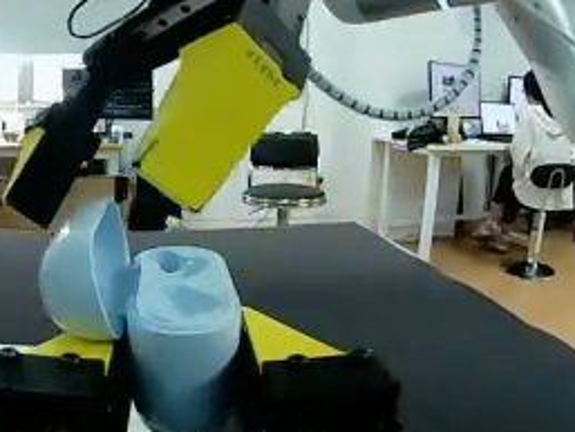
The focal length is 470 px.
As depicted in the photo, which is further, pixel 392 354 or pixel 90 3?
pixel 90 3

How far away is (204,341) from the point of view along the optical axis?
0.10 metres

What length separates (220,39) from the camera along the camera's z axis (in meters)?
0.10

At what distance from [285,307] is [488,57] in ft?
11.61

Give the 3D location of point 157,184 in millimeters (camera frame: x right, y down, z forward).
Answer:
(-28, -7, 100)

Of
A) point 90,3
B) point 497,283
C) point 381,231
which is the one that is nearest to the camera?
point 497,283

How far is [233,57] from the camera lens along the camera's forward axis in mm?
100

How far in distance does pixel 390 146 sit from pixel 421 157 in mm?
288

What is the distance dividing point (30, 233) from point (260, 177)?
1680 mm

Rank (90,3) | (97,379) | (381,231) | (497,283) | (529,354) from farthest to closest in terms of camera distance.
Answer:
(381,231) > (90,3) > (497,283) > (529,354) > (97,379)

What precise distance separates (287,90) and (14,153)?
226.6cm

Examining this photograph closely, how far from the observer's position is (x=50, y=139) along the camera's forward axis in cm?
16.7

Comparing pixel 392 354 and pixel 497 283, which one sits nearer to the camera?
pixel 392 354

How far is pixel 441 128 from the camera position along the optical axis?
254.4 cm

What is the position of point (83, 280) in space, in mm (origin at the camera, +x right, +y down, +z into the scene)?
(-41, 15, 91)

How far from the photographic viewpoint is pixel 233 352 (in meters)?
0.10

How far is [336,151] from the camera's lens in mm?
3079

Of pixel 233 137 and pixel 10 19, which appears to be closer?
pixel 233 137

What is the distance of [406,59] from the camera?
119.85 inches

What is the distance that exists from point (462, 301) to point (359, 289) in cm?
11.6

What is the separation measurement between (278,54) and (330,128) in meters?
3.00

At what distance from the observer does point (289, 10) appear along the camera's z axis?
0.374 ft

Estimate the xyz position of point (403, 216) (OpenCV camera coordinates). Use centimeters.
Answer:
(78.6, 1.8, 312.0)
